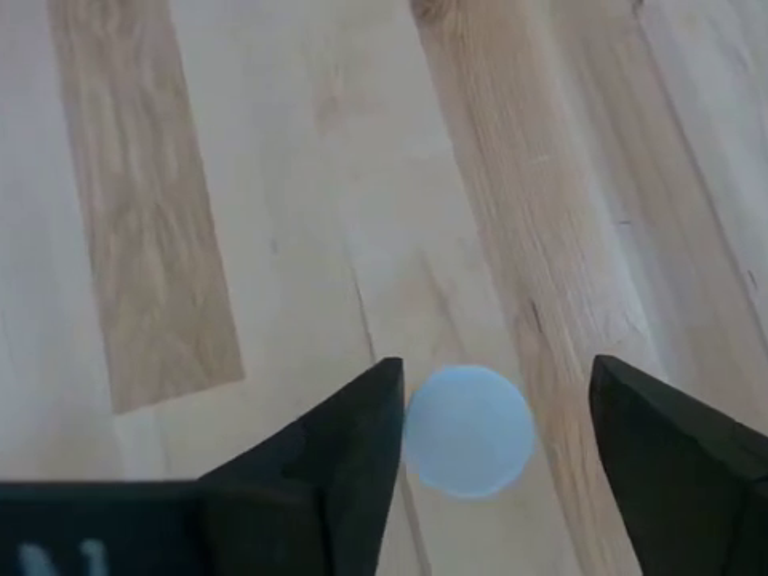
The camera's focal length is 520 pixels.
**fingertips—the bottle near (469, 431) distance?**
Roughly 1.3 cm.

